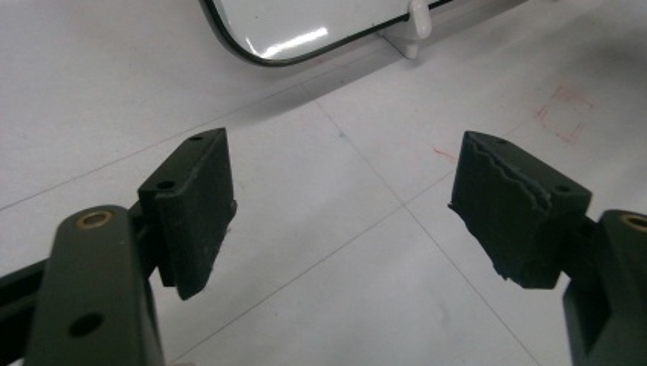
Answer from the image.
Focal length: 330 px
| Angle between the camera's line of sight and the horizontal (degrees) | 61 |
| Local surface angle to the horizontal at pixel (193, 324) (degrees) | 0 |
